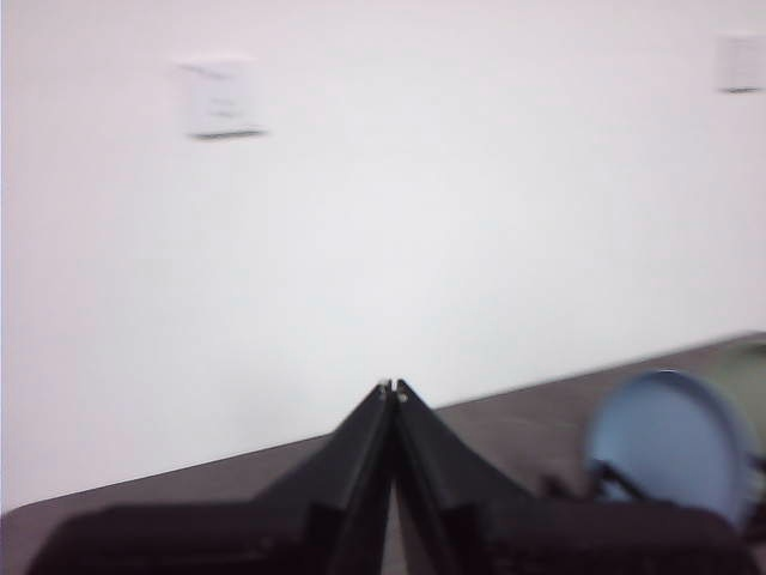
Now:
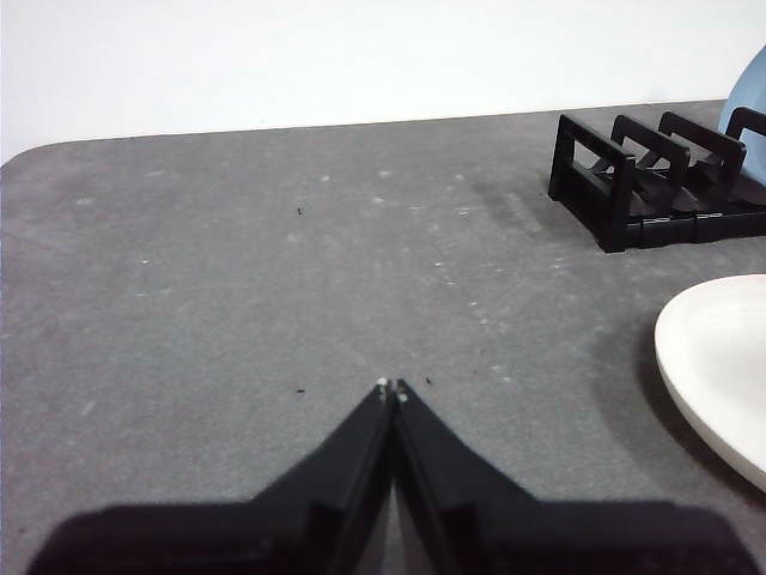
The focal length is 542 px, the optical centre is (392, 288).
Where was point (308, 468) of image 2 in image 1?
on the gripper
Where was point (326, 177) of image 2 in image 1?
hidden
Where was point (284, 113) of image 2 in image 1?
[211, 453]
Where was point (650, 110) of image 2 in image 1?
[520, 399]
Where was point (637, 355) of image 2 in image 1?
out of view
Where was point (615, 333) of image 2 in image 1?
out of view
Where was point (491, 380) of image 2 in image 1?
out of view
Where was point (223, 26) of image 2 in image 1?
[152, 399]
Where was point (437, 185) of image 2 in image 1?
hidden
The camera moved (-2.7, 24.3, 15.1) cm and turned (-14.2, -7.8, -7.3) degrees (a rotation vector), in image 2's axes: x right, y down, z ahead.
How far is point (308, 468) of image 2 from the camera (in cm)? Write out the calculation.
In image 1: it moves with the camera, so can't triangulate
Depth ≈ 8.8 cm
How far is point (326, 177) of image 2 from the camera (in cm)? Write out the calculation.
In image 1: hidden, so can't triangulate
Depth ≈ 58.4 cm
